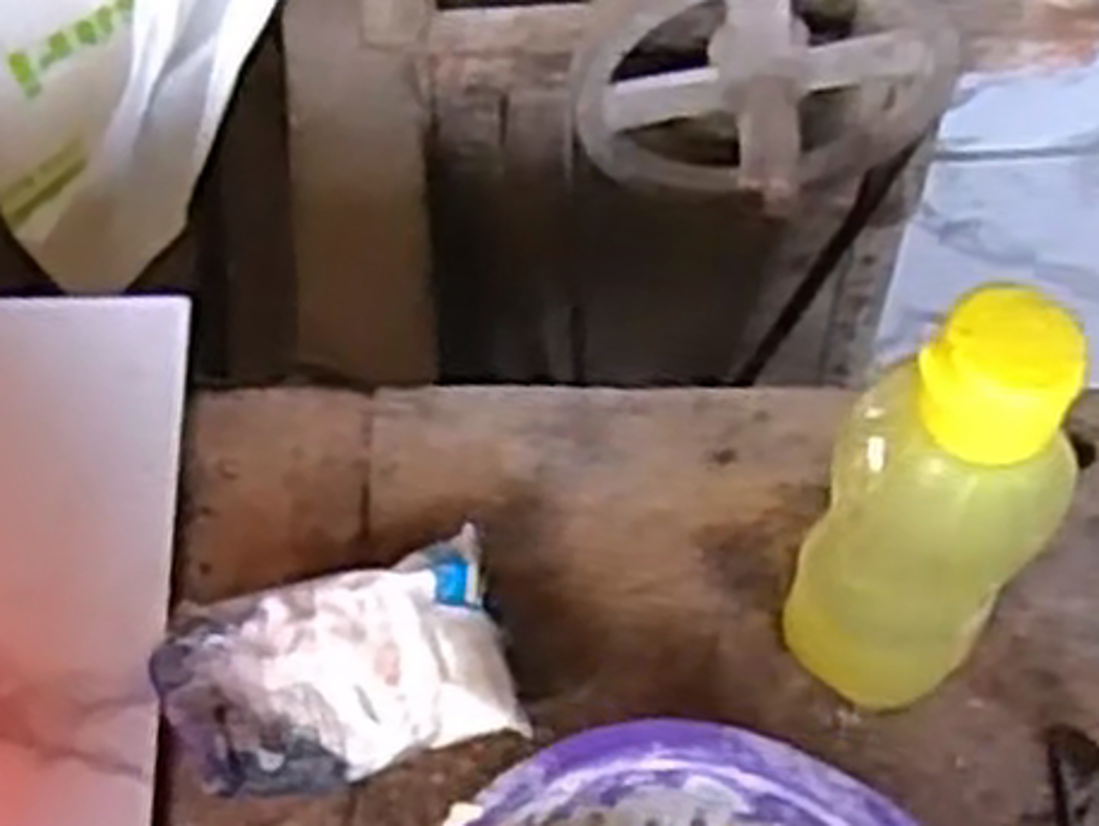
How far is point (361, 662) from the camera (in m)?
0.673
